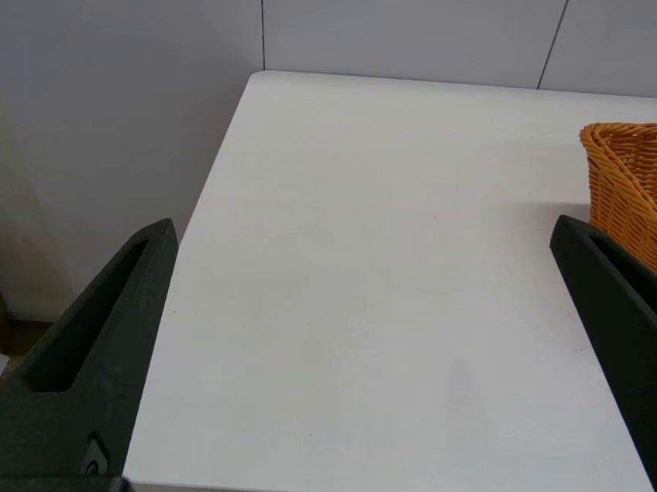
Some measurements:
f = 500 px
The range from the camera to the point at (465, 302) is 0.396 m.
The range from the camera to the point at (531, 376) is 0.346 m.
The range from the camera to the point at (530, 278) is 0.422 m.
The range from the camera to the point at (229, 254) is 0.420 m.
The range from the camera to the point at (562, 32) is 0.672 m.
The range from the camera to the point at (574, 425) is 0.318 m.
